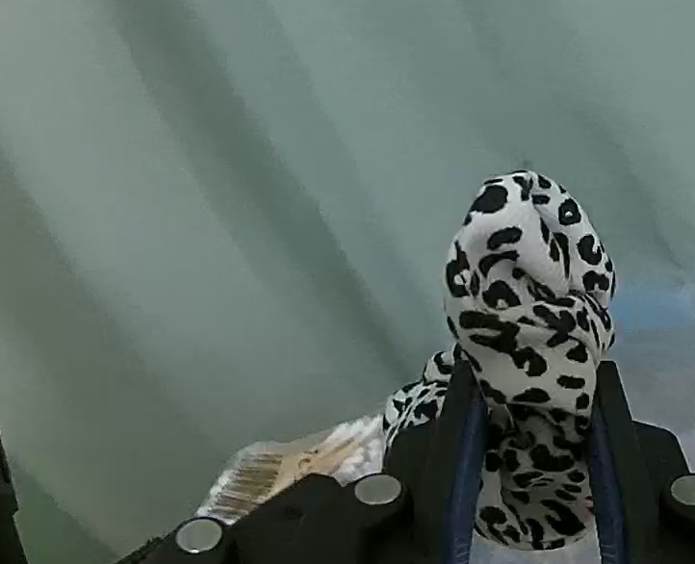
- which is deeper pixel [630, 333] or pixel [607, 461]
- pixel [630, 333]
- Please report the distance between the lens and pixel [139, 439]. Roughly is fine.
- 47 cm
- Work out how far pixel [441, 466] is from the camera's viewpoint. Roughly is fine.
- 9 cm
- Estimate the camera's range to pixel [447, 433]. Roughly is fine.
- 9 cm
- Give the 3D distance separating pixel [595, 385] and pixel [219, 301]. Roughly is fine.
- 42 cm
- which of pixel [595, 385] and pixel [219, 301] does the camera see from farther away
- pixel [219, 301]
